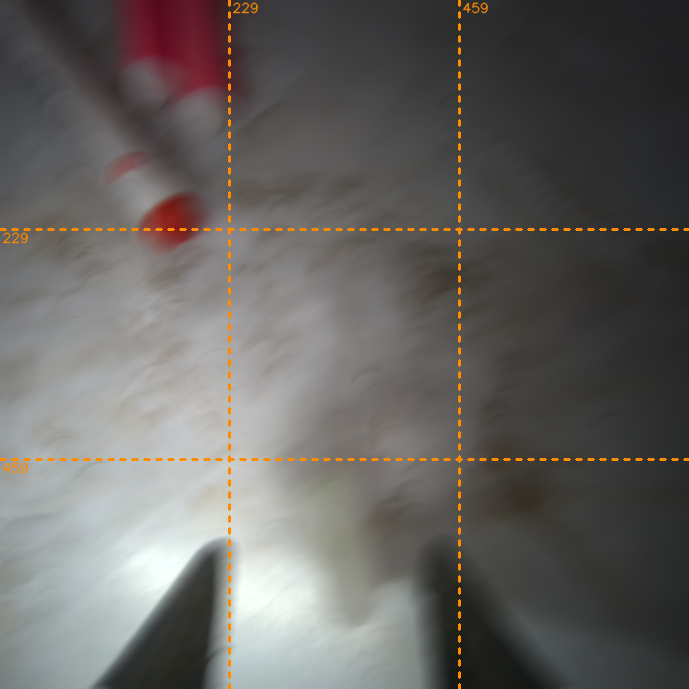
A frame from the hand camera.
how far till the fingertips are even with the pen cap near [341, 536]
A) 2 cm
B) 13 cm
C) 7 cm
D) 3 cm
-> A
